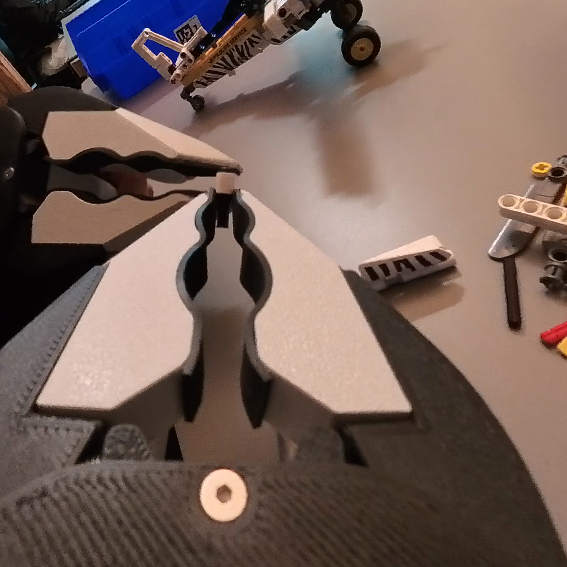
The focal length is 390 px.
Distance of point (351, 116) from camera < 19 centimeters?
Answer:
No.
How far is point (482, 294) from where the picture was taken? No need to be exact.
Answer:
18 centimeters.
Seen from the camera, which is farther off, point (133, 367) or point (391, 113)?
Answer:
Point (391, 113).
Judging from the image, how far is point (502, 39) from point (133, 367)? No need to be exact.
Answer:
33 centimeters.
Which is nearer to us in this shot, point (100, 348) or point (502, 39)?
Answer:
Point (100, 348).
